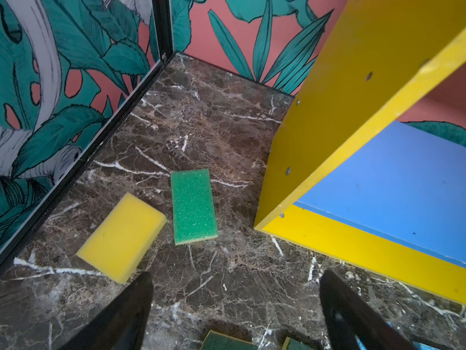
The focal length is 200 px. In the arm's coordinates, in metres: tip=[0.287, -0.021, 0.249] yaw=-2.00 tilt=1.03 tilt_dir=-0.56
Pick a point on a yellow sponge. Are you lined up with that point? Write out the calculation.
Yellow sponge: at (115, 248)
Spot straight below the gripper: (200, 294)
Error right in the picture ≈ -0.121 m
Error up in the picture ≈ 0.051 m
Picture right, in the arm's axes = (cos(yaw), sin(yaw)) = (cos(-2.00), sin(-2.00)) = (-0.416, -0.909)
Picture up, in the arm's axes = (-sin(yaw), cos(yaw)) = (0.909, -0.416)
Move = error right × picture right + error up × picture up = -0.121 × (-0.416, -0.909) + 0.051 × (0.909, -0.416) = (0.097, 0.089) m
Goal = tip + move = (0.287, -0.021) + (0.097, 0.089) = (0.384, 0.068) m
Length of the move = √(0.097² + 0.089²) = 0.132 m
Lined up (within 0.02 m)? 0.132 ≥ 0.02, so no
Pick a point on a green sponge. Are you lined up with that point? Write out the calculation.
Green sponge: at (190, 184)
Spot straight below the gripper: (200, 294)
Error right in the picture ≈ -0.030 m
Error up in the picture ≈ 0.156 m
Picture right, in the arm's axes = (cos(yaw), sin(yaw)) = (cos(-2.00), sin(-2.00)) = (-0.416, -0.909)
Picture up, in the arm's axes = (-sin(yaw), cos(yaw)) = (0.909, -0.416)
Move = error right × picture right + error up × picture up = -0.030 × (-0.416, -0.909) + 0.156 × (0.909, -0.416) = (0.154, -0.038) m
Goal = tip + move = (0.287, -0.021) + (0.154, -0.038) = (0.441, -0.059) m
Length of the move = √(0.154² + (-0.038)²) = 0.159 m
Lined up (within 0.02 m)? 0.159 ≥ 0.02, so no
